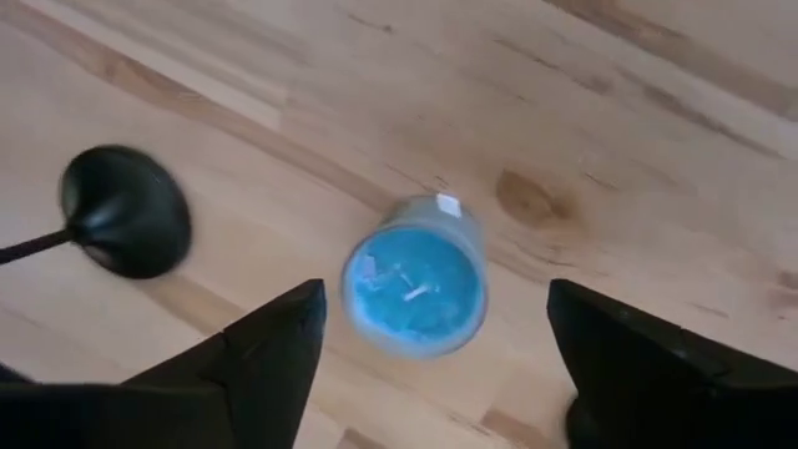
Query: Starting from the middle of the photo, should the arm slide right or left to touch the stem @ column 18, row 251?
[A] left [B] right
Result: A
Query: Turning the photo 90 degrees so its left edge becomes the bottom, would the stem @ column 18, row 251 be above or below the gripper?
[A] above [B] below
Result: B
